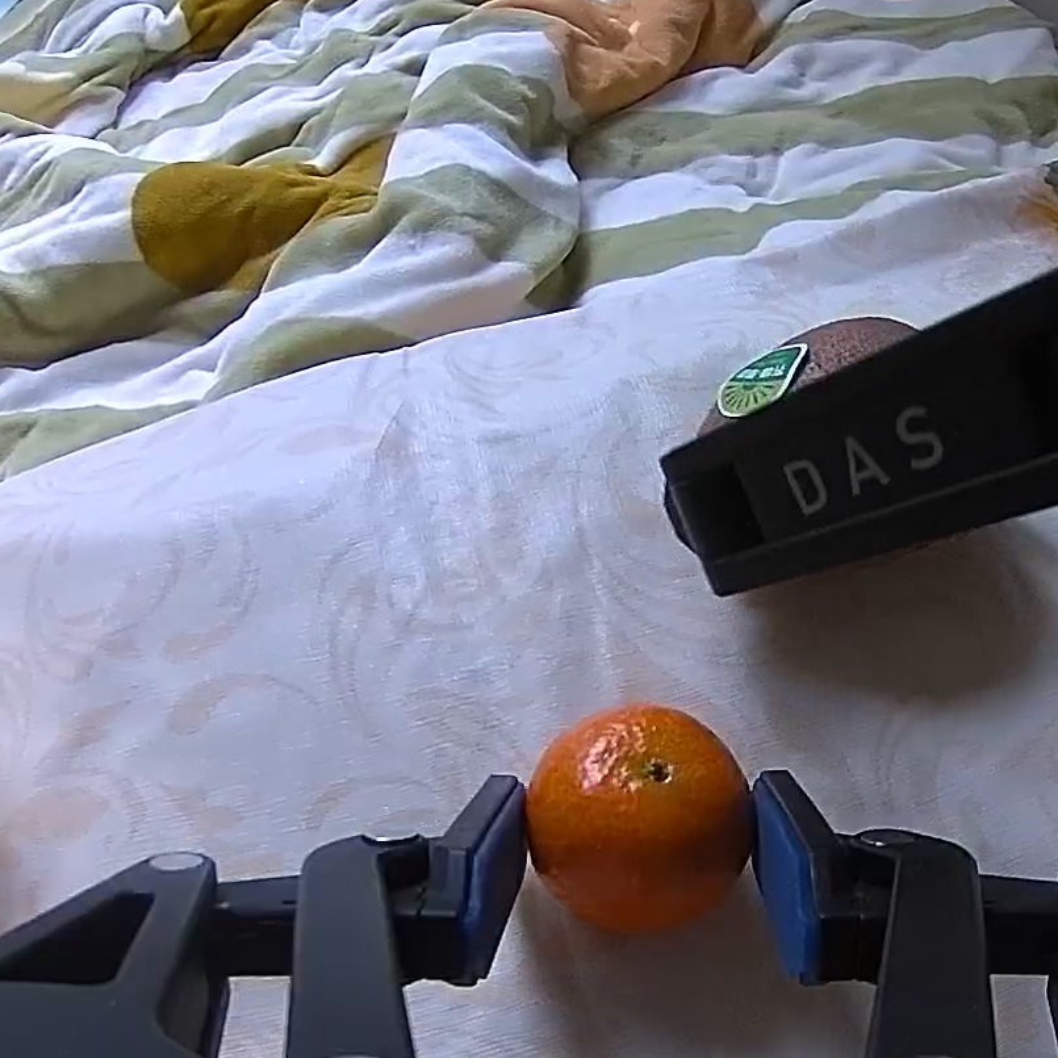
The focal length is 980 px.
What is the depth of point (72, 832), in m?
0.17
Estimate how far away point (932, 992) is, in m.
0.07
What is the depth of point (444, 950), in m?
0.10
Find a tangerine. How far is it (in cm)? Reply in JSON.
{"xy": [640, 816], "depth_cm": 13.4}
